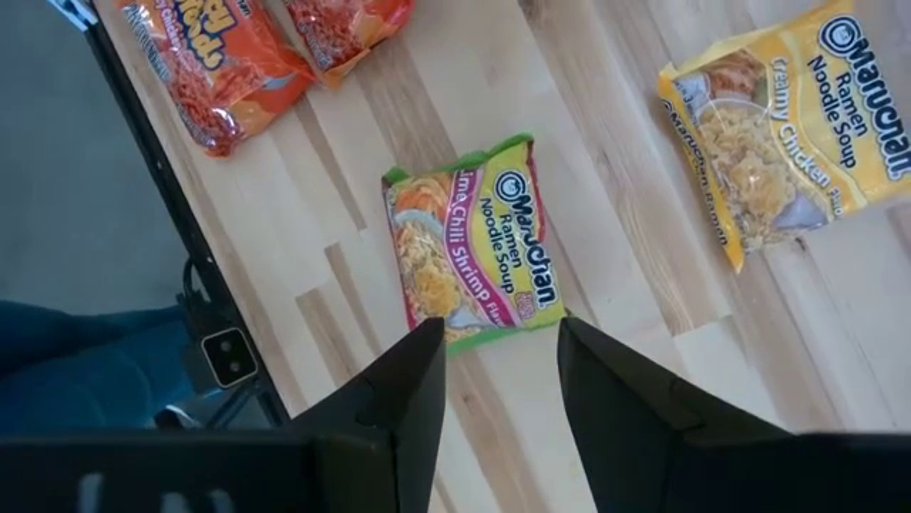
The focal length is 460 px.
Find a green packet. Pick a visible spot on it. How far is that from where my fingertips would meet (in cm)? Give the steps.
Where the fingertips would meet: at (506, 337), depth ≈ 10.9 cm
Green packet: at (466, 208), depth ≈ 31.6 cm
Forward = object depth - fingertip depth = 31.6 - 10.9 = 20.7 cm
Right of the fingertips ≈ -0.8 cm
Down from the fingertips ≈ -5.3 cm
Straight-line distance = √(forward² + right² + down²) = √(20.7² + (-0.8)² + (-5.3)²) = 21.4 cm
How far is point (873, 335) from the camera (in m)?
0.309
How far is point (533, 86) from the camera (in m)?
0.336
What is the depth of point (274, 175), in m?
0.383
